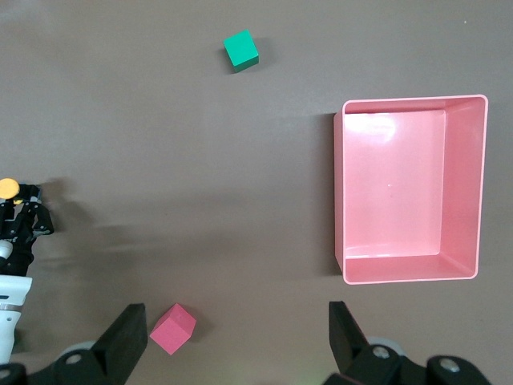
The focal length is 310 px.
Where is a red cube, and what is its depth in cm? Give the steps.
Position in the image: (172, 328)
Edge pixels: (161, 317), (186, 340)
Size in the image = sqrt((186 - 161)^2 + (340 - 317)^2) = 34 px
Actual size: about 6.8 cm
Distance from the camera = focal length * actual size / size in the image = 310 * 6.8 / 34 = 62.0 cm
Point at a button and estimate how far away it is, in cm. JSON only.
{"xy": [9, 188], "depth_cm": 52.3}
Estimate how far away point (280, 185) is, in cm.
63.2
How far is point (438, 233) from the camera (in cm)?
64.4
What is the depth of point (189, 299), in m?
0.67
